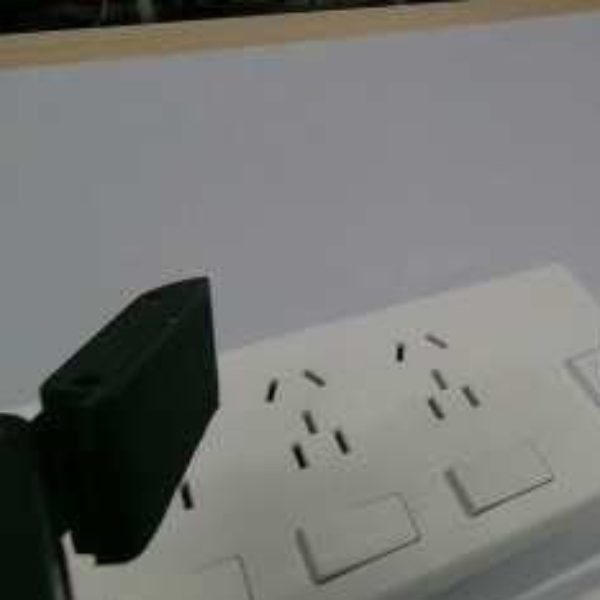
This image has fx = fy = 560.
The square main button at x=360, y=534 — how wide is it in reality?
1.3 cm

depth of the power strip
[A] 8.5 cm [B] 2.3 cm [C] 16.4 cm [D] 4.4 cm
[C]

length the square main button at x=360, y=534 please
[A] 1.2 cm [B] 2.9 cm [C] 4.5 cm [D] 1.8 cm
[B]

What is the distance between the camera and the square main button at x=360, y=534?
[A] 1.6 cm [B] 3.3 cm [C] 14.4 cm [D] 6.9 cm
[C]

